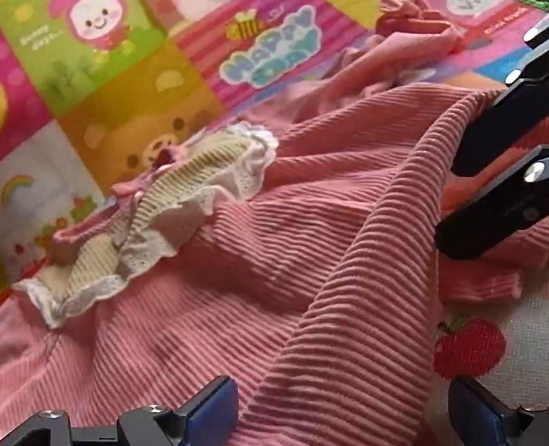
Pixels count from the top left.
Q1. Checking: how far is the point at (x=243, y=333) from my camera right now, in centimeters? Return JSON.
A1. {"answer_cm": 21.6}

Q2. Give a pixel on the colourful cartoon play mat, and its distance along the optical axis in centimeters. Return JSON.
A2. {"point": [85, 62], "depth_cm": 58.6}

